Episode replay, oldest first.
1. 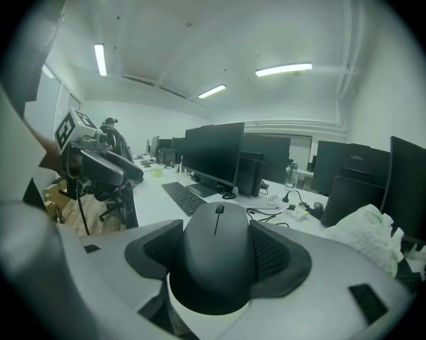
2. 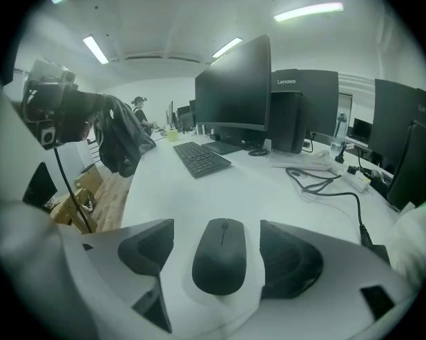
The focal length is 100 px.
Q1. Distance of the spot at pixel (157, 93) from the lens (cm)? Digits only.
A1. 285.7

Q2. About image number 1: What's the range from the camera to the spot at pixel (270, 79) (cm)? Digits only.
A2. 229.2

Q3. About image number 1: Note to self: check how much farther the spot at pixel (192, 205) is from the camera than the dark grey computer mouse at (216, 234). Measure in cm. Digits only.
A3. 41.3

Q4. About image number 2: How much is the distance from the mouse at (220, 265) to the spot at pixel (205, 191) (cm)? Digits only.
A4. 16.9

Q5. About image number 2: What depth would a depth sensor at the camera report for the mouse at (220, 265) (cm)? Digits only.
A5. 8.9

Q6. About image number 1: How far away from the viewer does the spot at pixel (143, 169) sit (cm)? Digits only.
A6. 115.4

